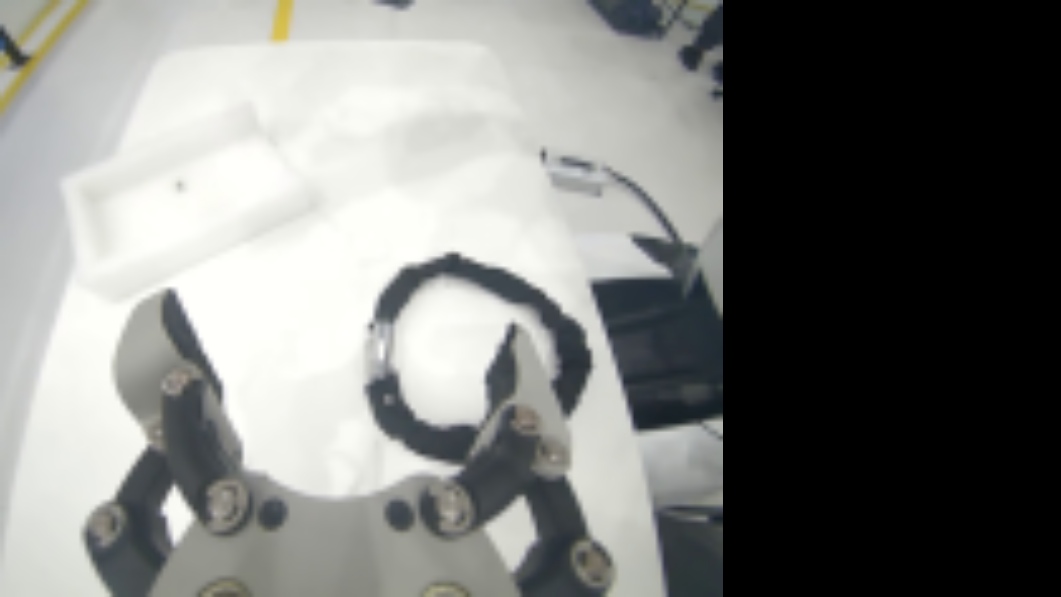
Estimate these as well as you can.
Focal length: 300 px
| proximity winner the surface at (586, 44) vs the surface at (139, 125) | the surface at (139, 125) |
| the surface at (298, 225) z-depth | 35.4 cm |
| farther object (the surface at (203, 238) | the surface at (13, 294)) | the surface at (13, 294) |
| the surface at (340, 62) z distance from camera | 48.7 cm |
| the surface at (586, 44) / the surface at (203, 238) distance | 255.0 cm |
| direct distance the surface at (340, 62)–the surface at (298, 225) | 33.5 cm |
